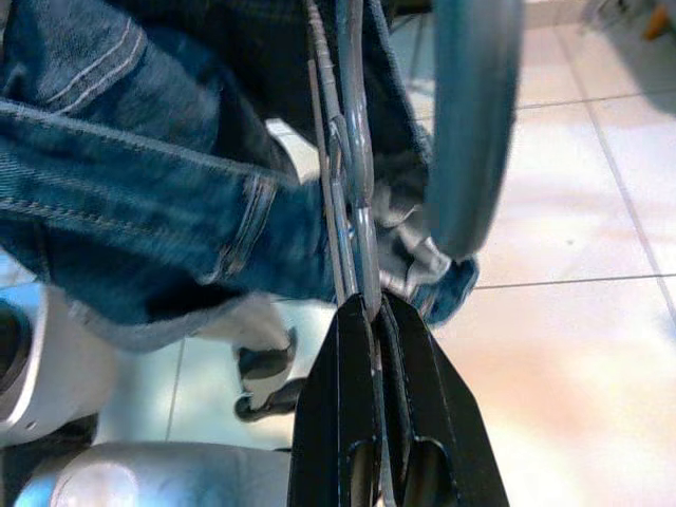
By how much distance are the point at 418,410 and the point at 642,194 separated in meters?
1.09

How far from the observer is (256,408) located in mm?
806

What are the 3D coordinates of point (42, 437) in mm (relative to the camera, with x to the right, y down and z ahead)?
(-210, 137, 310)

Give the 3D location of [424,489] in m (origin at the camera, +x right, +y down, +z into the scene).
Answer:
(0.014, 0.039, 0.068)

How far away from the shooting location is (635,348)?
0.81 metres

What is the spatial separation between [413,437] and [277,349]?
2.184 feet

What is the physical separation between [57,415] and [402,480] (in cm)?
31.8

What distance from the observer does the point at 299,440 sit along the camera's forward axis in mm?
70

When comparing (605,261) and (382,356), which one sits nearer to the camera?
(382,356)

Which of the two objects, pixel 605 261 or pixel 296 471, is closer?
pixel 296 471

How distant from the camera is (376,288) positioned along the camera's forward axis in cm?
9.7

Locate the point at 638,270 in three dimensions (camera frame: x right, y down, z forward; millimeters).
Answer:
(619, 48, 870)

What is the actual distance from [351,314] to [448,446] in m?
0.03

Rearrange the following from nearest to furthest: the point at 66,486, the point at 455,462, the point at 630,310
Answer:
1. the point at 455,462
2. the point at 66,486
3. the point at 630,310

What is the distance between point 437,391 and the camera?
7.4 centimetres

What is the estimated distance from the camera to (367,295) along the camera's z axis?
0.10 meters

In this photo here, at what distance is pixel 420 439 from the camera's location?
0.07 m

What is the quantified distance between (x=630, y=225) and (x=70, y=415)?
1027mm

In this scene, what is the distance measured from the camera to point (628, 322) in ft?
2.73

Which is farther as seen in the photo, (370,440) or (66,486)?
(66,486)

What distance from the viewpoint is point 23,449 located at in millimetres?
299

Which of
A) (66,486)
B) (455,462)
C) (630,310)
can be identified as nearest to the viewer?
(455,462)

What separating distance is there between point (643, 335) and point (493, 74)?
0.95 metres
